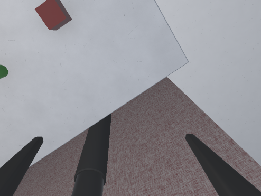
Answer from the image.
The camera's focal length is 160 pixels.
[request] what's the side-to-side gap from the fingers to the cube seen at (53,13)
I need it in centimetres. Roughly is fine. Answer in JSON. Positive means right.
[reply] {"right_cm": -10}
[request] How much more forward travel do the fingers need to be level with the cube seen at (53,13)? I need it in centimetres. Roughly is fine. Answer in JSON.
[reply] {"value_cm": 23}
